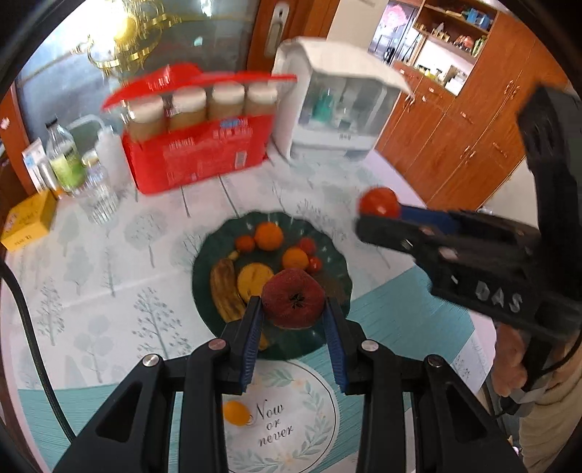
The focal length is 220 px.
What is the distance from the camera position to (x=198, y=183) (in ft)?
1.361

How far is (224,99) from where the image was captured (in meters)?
0.288

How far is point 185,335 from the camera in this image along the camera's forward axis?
0.878ft

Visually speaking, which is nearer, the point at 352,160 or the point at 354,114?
the point at 354,114

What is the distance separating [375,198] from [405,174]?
205.0 cm

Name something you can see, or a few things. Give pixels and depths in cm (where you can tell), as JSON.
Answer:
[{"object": "yellow fruit", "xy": [255, 278], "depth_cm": 27.6}, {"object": "yellow box", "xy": [29, 222]}, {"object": "banana", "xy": [225, 291], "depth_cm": 27.7}, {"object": "white organizer box", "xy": [338, 106], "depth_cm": 40.6}, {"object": "dark red apple", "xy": [293, 303], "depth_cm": 11.0}, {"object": "dark green plate", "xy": [203, 262], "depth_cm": 30.8}]

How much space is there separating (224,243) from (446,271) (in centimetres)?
31.4

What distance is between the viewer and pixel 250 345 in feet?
0.278

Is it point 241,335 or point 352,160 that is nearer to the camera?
point 241,335

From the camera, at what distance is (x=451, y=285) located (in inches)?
2.65

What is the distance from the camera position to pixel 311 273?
0.349 meters

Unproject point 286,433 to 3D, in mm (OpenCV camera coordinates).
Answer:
(-5, 252, 224)

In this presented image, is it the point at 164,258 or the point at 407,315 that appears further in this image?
the point at 407,315

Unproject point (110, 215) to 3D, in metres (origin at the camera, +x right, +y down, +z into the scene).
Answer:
(-0.347, -0.060, 0.326)

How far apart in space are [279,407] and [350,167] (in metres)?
0.559

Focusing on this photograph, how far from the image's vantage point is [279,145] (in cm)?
48.7

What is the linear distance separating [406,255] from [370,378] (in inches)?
17.30

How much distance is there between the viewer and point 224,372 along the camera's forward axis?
7.0cm
